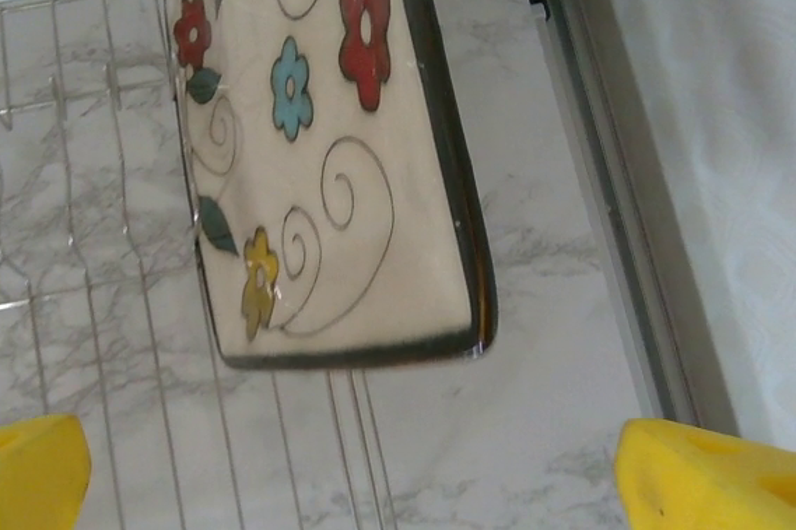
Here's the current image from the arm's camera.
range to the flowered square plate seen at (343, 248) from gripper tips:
0.079 meters
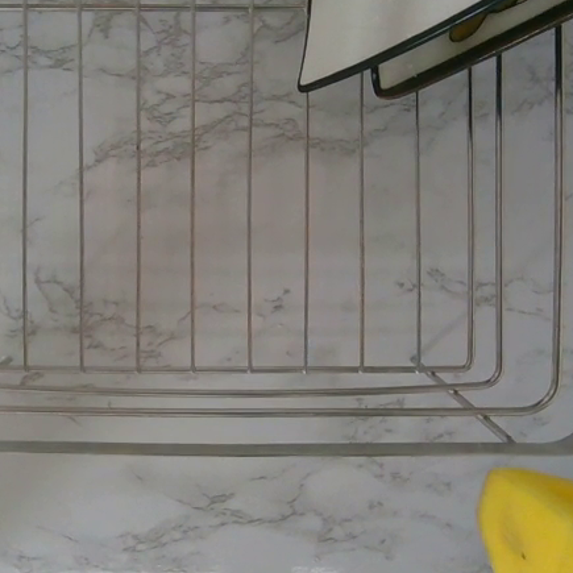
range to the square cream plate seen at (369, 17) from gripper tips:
0.220 meters
